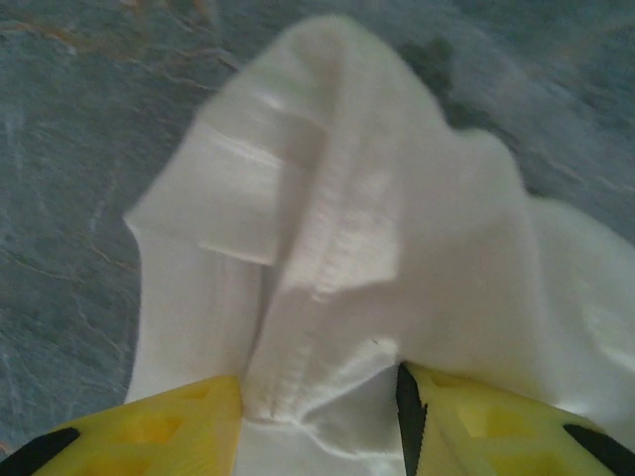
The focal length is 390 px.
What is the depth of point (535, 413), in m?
0.07
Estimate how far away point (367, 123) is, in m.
0.07
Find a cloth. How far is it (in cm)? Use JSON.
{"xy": [331, 237], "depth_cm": 7.8}
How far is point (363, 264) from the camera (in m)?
0.08
